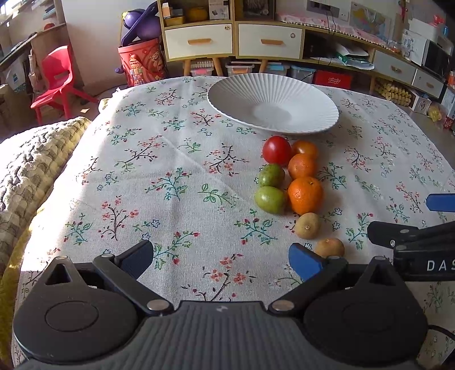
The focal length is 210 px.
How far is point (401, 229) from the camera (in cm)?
10.1
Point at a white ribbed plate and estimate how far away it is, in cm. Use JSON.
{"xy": [312, 99], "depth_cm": 31.7}
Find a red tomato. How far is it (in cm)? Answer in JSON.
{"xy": [276, 149], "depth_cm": 23.5}
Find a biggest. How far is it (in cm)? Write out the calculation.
Location: (305, 195)
Endpoints: (301, 176), (310, 212)
Size in pixels = √((310 - 301)² + (212 - 176)²) = 37 px
Physical size ≈ 3.6 cm
Distance = focal length × physical size / size in pixels = 210 × 3.6 / 37 = 20.4 cm
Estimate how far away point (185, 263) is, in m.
0.180
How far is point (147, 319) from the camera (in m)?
0.052
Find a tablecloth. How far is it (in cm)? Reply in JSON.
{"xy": [170, 170], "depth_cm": 25.1}
